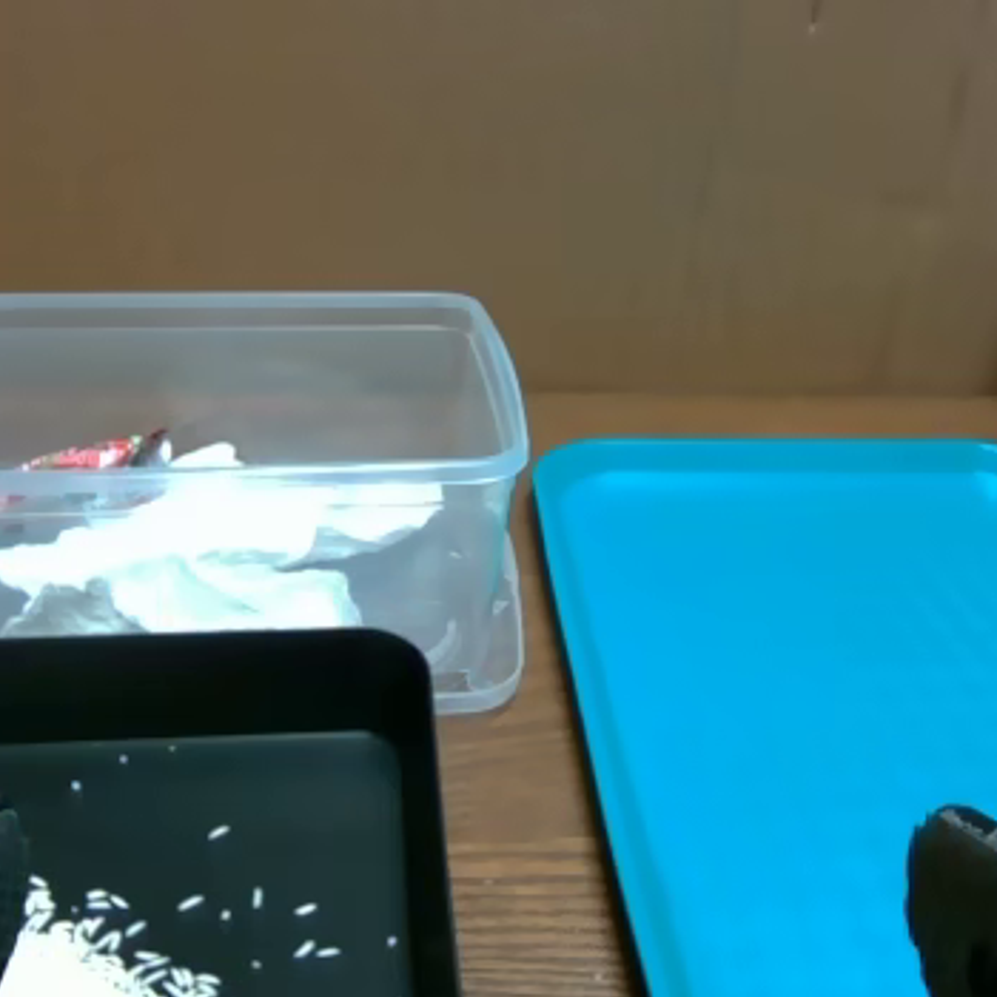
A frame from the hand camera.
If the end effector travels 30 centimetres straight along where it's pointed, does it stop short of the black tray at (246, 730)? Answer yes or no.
no
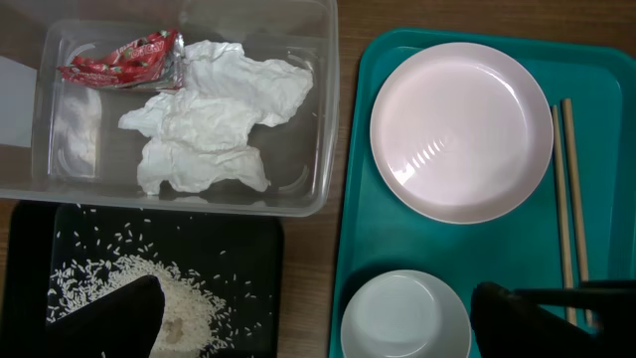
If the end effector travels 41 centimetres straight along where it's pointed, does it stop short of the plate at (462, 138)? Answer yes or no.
no
